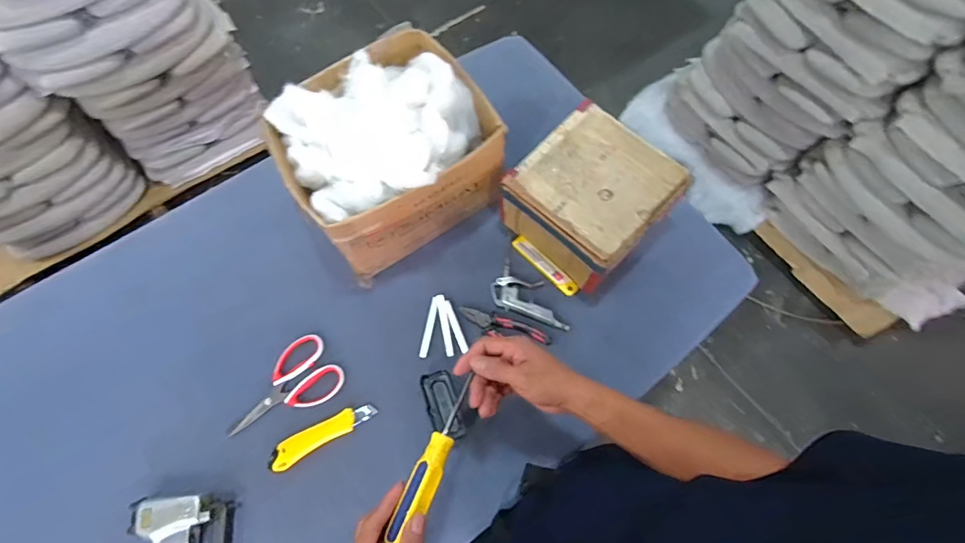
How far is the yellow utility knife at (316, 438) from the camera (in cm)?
68.2
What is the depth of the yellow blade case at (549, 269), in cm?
76.7
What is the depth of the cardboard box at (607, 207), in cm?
73.8
